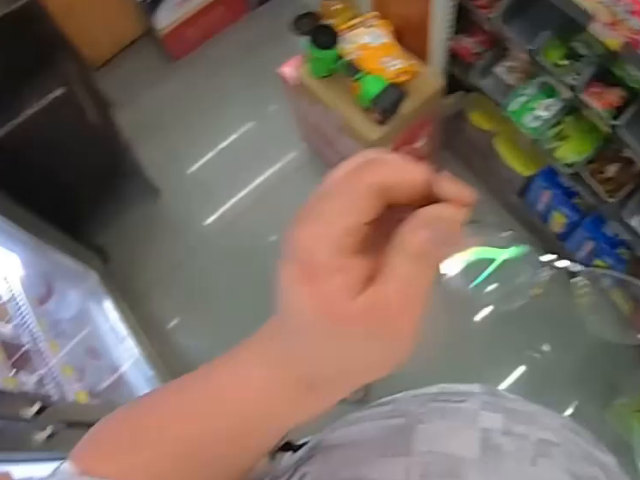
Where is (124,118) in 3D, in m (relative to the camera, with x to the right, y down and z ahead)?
(-0.905, -0.540, 2.262)

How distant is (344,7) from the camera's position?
137.9cm

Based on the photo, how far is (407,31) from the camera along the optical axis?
133.5 cm

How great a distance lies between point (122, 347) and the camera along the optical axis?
1.394 m

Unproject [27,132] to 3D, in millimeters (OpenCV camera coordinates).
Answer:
(-944, -329, 1477)

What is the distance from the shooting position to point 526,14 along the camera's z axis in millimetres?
1053

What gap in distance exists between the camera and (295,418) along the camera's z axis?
30.4 centimetres

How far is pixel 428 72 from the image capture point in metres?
1.332

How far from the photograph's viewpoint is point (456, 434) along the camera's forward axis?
368 mm

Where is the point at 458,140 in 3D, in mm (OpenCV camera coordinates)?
(446, -323, 1658)

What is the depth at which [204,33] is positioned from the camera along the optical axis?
2.130 metres

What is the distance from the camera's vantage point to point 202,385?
32.8 cm
